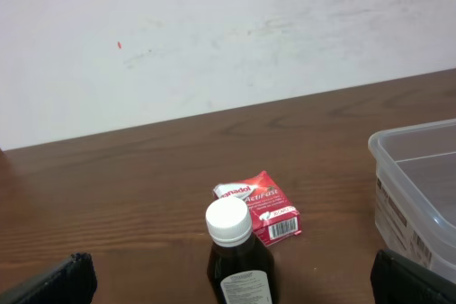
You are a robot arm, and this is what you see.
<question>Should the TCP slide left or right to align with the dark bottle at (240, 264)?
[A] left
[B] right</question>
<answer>[B]</answer>
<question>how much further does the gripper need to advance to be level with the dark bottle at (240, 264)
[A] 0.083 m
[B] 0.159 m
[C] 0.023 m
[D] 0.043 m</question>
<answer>[A]</answer>
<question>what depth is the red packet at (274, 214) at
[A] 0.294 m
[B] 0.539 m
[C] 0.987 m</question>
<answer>[A]</answer>
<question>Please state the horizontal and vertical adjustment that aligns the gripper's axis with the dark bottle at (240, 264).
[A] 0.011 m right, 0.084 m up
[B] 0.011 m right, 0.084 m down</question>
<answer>[B]</answer>
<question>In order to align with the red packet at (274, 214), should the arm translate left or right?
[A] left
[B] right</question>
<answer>[B]</answer>
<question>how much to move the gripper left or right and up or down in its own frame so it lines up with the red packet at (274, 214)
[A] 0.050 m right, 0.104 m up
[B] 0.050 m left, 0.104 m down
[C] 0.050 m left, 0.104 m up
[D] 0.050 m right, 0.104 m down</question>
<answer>[D]</answer>
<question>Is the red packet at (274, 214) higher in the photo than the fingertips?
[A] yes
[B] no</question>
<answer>[A]</answer>
